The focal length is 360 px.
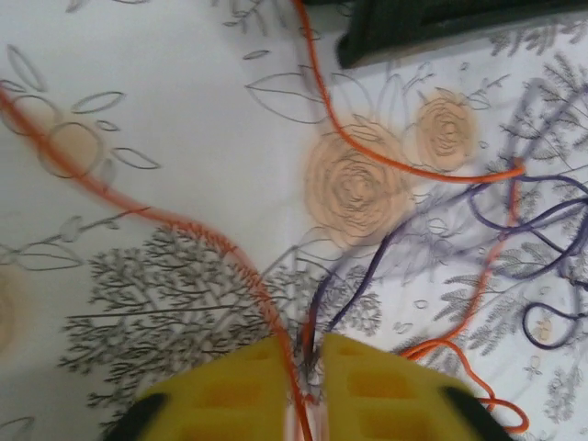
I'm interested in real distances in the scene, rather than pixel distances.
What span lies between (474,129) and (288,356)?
0.106m

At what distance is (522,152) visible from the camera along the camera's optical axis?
0.146 meters

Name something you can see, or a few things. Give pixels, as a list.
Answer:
- orange cable (211, 234)

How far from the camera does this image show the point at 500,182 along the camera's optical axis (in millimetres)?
140

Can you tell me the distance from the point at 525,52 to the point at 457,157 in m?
0.061

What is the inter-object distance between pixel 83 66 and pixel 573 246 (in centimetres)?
19.9

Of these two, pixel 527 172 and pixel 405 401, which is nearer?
pixel 405 401

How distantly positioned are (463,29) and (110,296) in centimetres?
10.6

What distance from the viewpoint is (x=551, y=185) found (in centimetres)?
15.5

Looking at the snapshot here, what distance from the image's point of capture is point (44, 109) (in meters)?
0.077

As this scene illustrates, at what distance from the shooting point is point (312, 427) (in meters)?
0.105

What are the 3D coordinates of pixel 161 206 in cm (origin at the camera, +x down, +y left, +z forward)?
(-0.4, 3.3, 8.7)

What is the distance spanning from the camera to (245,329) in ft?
0.316

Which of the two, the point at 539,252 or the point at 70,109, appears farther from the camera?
the point at 539,252

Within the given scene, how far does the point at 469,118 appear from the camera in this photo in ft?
0.436

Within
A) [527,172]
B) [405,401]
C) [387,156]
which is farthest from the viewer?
[527,172]

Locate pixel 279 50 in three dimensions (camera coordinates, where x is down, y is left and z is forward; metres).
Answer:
(-0.048, 0.005, 0.100)

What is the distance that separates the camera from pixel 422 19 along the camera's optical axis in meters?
0.079
